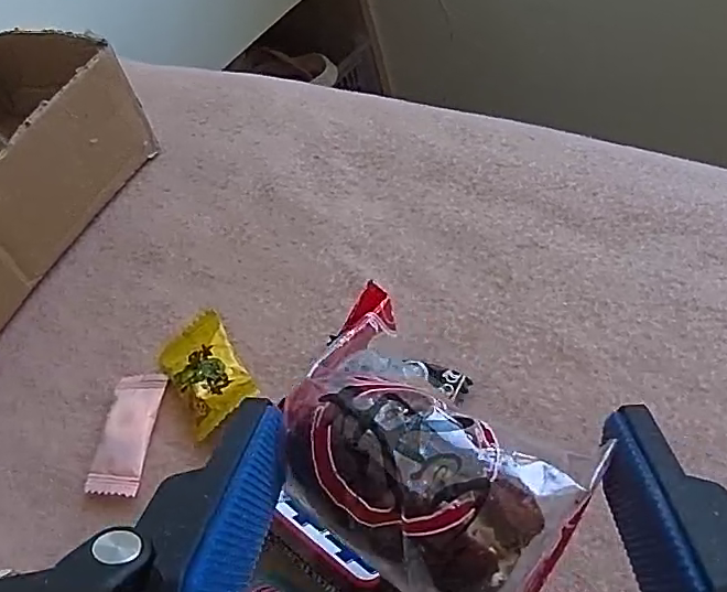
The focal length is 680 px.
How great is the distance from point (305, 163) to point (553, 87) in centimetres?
51.3

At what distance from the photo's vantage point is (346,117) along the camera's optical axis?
0.980ft

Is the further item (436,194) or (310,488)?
(436,194)

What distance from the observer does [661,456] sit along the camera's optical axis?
9.3 cm

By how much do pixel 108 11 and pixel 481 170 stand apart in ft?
1.28

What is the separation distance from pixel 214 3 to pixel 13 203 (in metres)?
0.40

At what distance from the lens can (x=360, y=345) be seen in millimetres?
131

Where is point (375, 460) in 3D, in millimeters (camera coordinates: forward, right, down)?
(108, 2, 26)

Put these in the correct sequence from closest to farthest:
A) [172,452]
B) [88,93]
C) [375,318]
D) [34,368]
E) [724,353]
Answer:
[375,318]
[724,353]
[172,452]
[34,368]
[88,93]

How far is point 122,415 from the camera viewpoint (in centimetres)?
22.4

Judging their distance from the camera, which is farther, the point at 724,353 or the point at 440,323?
the point at 440,323

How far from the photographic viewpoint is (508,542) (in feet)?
0.34

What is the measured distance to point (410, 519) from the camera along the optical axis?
104 mm

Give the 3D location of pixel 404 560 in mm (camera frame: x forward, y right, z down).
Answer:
(106, 6, 44)

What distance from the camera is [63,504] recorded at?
0.21 meters

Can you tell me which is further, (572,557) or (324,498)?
(572,557)

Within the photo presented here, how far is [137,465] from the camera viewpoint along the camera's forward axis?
0.21 metres

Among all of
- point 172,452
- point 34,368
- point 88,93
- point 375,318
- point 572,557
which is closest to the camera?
point 375,318

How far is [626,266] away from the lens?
21.6cm

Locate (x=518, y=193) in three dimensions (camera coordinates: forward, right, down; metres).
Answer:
(0.248, 0.058, -0.038)

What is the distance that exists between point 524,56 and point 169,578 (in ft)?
2.35

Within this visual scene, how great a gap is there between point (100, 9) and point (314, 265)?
1.227ft

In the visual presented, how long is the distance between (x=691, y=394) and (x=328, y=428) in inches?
4.81
